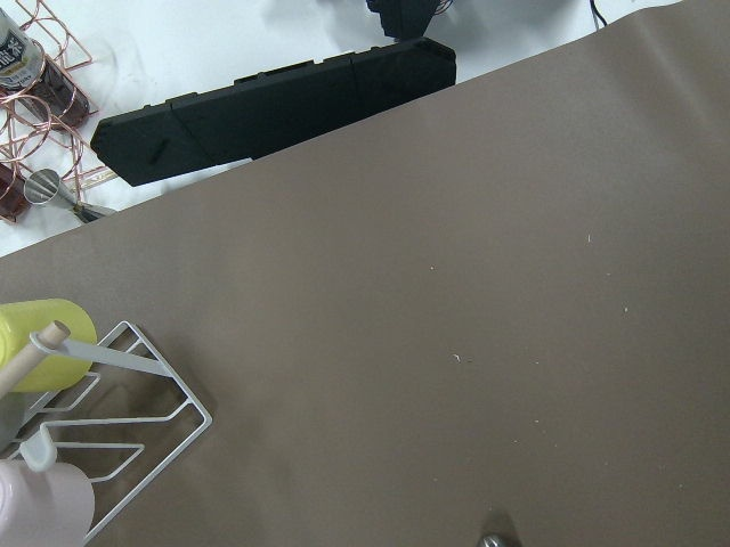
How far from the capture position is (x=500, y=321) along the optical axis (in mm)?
479

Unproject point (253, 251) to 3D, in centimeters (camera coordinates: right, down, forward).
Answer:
(-11.1, -2.5, 52.7)

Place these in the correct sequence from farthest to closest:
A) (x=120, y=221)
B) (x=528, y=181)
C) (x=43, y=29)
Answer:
(x=43, y=29), (x=120, y=221), (x=528, y=181)

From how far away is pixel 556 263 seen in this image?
1.601 ft

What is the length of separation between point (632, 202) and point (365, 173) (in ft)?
0.837

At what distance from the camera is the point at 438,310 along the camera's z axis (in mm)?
489

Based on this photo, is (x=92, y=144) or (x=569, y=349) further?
(x=92, y=144)

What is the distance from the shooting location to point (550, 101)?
0.534m

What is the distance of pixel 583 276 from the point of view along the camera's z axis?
0.482 metres

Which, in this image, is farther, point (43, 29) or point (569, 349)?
point (43, 29)

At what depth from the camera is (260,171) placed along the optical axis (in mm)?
551

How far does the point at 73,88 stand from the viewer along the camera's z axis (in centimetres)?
67.4

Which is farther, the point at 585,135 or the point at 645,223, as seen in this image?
the point at 585,135

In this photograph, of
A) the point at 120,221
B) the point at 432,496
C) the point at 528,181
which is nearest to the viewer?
the point at 432,496

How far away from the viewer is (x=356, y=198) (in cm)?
53.0

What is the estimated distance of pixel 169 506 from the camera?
46.8 centimetres

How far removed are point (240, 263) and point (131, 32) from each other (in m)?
0.444

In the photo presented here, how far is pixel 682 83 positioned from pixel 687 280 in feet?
0.670

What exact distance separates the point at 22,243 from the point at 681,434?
2.481 ft

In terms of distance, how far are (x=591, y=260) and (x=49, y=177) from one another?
1.832 ft

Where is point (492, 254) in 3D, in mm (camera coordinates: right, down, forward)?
(119, -21, 498)

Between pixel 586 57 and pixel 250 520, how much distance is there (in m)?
0.551

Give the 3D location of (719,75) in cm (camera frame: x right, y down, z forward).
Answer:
(34.9, -19.9, 52.1)
